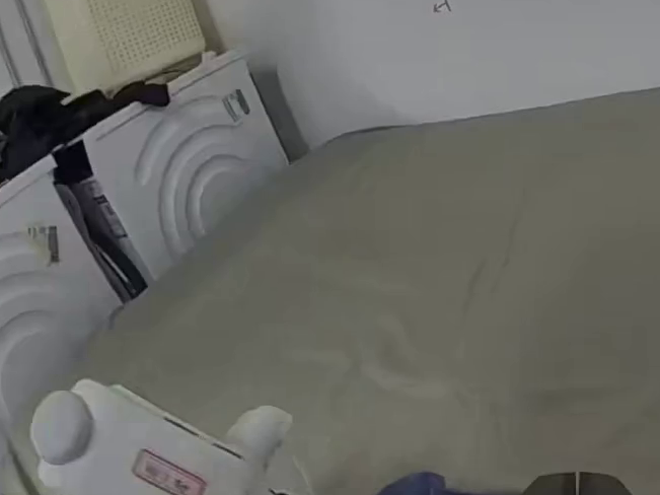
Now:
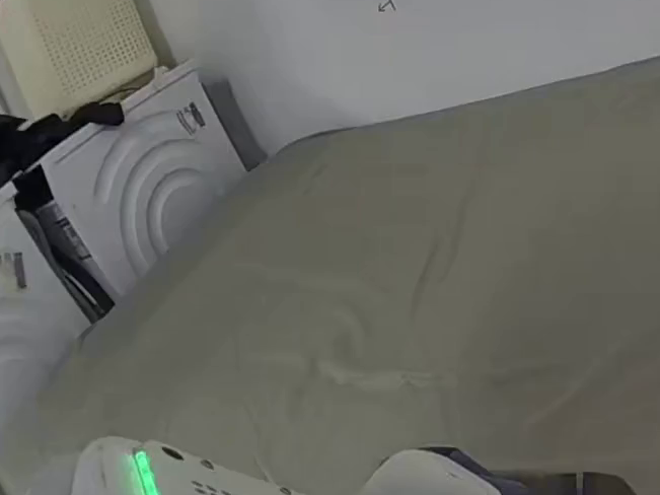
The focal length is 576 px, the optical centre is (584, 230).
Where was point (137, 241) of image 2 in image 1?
[175, 224]
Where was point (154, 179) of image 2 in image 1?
[196, 162]
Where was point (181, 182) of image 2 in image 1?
[223, 168]
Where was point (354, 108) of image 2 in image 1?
[402, 106]
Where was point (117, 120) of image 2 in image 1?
[162, 101]
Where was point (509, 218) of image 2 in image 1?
[562, 231]
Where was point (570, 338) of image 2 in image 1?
[623, 359]
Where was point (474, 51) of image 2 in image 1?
[528, 58]
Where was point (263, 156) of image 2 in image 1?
[306, 149]
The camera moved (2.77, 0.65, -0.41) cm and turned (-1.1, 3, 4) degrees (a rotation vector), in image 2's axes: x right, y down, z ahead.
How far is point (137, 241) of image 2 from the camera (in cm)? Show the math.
Match in image 1: (175, 224)
Lens distortion: too large to triangulate
Estimated depth ≈ 109.7 cm
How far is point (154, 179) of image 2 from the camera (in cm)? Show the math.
Match in image 1: (196, 162)
Lens distortion: too large to triangulate
Estimated depth ≈ 116.3 cm
